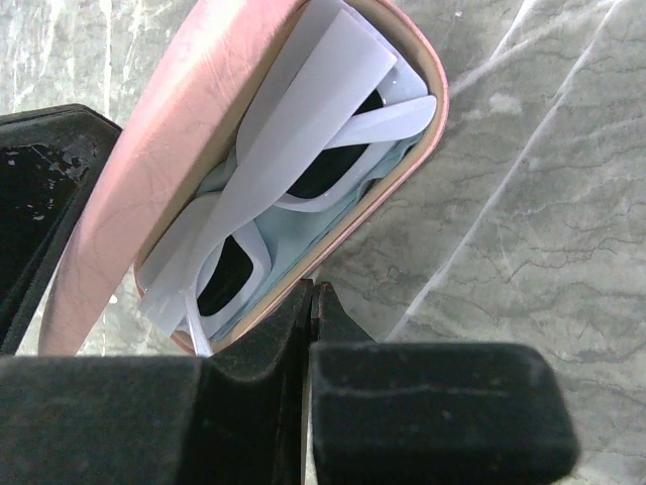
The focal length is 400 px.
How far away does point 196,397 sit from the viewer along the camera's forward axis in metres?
0.032

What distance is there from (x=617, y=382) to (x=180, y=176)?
127 mm

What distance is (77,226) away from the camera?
105 mm

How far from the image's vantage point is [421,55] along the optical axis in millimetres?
110

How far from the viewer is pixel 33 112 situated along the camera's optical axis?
104 mm

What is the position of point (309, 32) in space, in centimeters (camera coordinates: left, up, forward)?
(0.6, 5.4, 10.4)

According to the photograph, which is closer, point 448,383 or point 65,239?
point 448,383

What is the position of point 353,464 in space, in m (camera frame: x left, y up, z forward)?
(-0.002, -0.017, 0.030)

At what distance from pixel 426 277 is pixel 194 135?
0.273 feet

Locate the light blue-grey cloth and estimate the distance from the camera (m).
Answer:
[390, 161], 0.123 m

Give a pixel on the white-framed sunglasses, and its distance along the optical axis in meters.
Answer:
[303,131], 0.113 meters

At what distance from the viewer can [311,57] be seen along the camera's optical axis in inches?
4.13

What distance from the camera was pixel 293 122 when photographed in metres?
0.112

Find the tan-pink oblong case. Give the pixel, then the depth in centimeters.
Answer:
(172, 131), 8.9 centimeters

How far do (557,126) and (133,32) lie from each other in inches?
7.61

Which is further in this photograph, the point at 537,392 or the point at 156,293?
the point at 156,293

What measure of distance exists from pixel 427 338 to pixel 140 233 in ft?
0.311

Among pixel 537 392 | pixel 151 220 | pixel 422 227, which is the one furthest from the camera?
pixel 422 227

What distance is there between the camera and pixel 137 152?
0.296 ft

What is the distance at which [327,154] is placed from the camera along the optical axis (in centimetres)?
12.3
